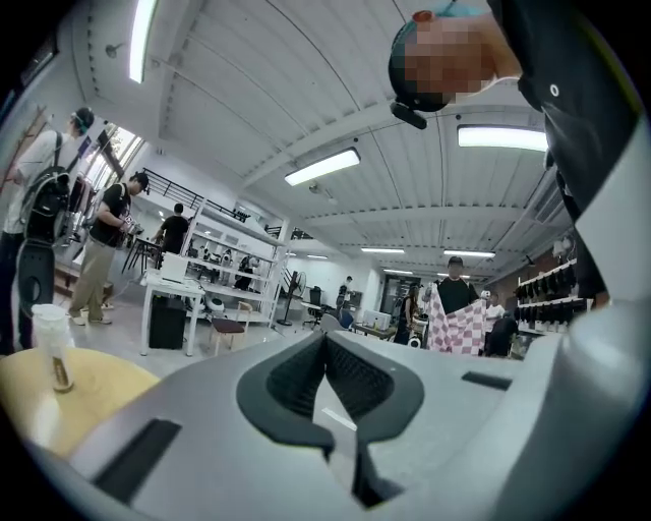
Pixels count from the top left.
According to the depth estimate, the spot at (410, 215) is two hundred sixty-seven centimetres from the camera.
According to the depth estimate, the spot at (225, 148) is two hundred three centimetres from the camera.
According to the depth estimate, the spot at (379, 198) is two hundred sixty-eight centimetres from the camera.
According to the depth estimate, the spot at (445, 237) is three hundred twenty-five centimetres from the camera.
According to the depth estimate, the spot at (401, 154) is one hundred sixty-two centimetres from the camera.
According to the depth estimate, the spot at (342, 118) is one hundred thirty-four centimetres from the camera.
